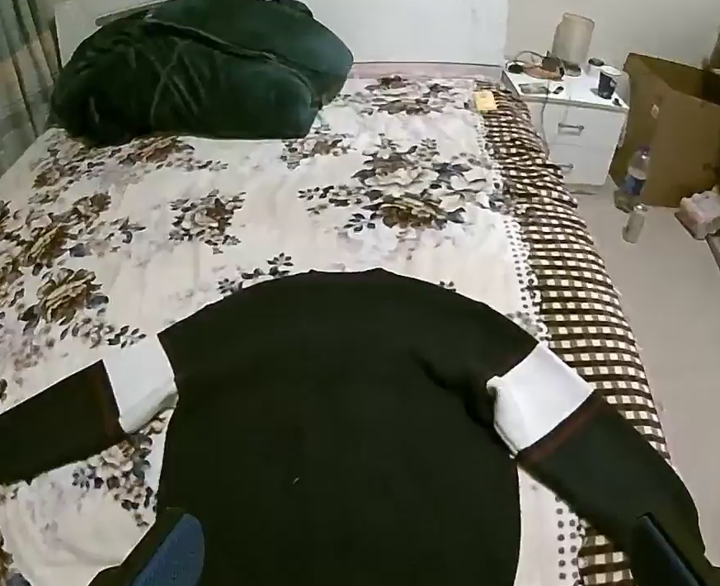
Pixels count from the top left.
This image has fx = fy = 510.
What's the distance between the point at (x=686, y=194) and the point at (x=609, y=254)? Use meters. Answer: 0.56 m
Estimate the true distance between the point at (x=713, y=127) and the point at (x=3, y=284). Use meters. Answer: 2.37 m
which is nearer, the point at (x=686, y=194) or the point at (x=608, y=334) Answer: the point at (x=608, y=334)
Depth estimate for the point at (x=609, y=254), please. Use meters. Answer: 1.75 m
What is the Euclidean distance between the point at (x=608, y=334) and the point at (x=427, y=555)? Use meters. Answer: 0.50 m
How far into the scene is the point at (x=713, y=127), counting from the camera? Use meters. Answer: 1.60 m
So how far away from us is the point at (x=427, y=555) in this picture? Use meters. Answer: 0.58 m
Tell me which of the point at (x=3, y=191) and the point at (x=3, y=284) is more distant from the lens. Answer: the point at (x=3, y=191)
